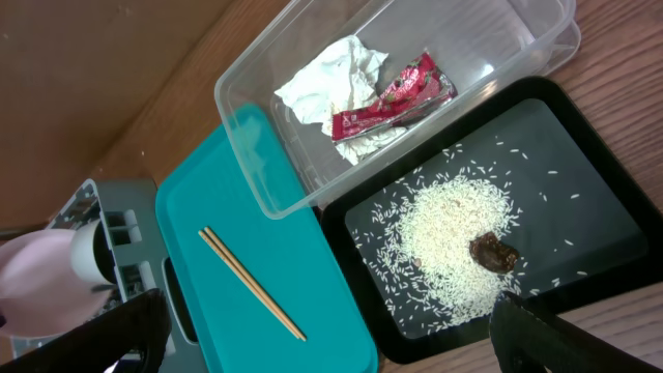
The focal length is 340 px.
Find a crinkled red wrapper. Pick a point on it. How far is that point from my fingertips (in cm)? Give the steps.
Where the fingertips would meet: pixel (327, 308), depth ≈ 9.5 cm
Crinkled red wrapper: pixel (422, 86), depth ≈ 35.1 cm
Ahead = object depth - fingertip depth = 35.1 - 9.5 = 25.6 cm
Right of the fingertips ≈ 9.8 cm
Down from the fingertips ≈ -13.8 cm
Total distance = sqrt(ahead^2 + right^2 + down^2) = sqrt(25.6^2 + 9.8^2 + (-13.8)^2) = 30.7 cm
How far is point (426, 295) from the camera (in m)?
0.367
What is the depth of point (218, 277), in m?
0.540
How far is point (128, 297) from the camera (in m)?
0.504
